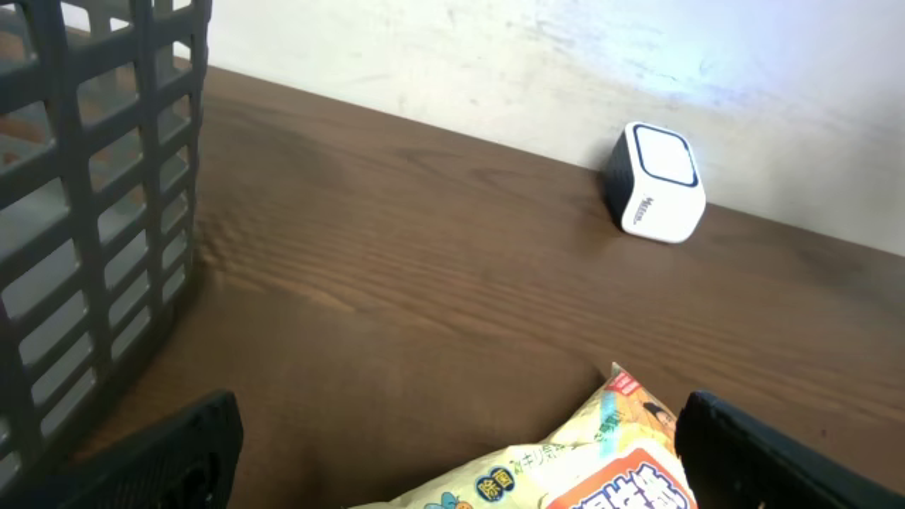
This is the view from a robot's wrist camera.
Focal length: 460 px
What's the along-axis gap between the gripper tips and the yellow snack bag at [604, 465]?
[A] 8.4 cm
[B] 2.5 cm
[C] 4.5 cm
A
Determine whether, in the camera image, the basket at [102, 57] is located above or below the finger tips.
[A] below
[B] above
B
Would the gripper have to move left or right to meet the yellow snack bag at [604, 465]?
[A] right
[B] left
A
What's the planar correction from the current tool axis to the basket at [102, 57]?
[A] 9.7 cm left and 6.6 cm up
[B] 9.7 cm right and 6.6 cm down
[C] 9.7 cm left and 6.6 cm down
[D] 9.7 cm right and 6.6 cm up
A
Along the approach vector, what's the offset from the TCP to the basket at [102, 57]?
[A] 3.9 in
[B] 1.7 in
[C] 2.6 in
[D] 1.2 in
C
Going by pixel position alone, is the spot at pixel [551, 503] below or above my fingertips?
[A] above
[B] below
B
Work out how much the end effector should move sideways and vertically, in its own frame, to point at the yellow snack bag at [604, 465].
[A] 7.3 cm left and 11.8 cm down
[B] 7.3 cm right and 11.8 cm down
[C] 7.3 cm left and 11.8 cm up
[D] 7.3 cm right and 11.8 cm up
B
